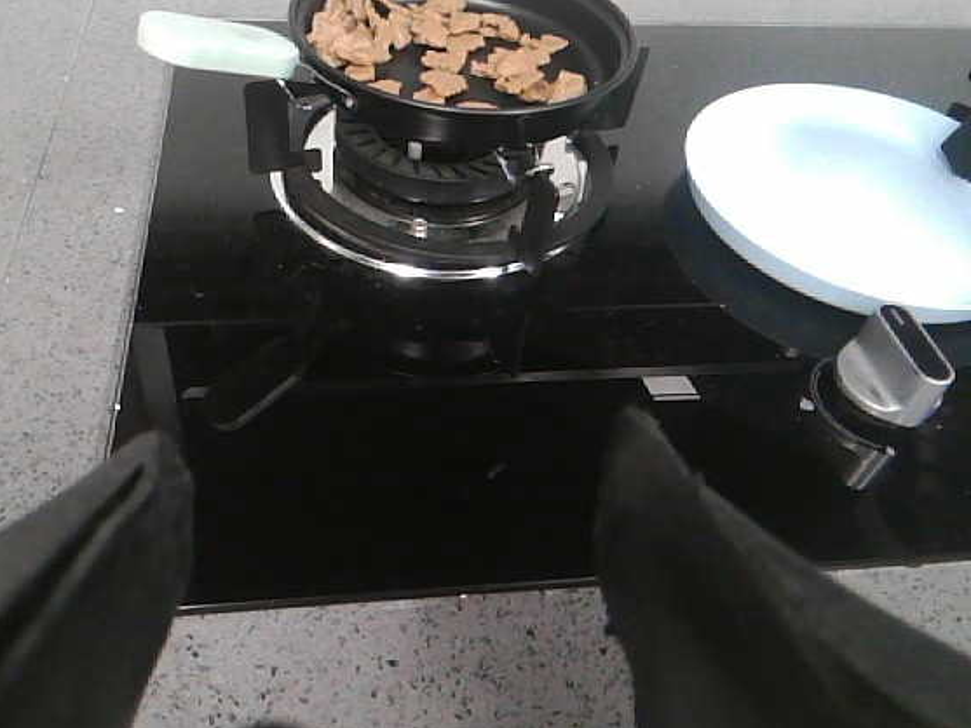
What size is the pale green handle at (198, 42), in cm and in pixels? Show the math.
Real span ≈ 6.2 cm
Endpoints: (139, 33), (299, 58)
Span in pixels = √((299 - 139)² + (58 - 33)²) = 162 px
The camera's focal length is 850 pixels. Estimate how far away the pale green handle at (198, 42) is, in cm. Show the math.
Depth = focal length · real span / span in pixels = 850 · 6.2 / 162 = 32.5 cm
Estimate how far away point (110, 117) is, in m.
0.494
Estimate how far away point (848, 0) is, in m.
0.674
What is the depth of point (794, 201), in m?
0.459
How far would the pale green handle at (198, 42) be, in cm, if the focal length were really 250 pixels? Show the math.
Depth = focal length · real span / span in pixels = 250 · 6.2 / 162 = 9.6 cm
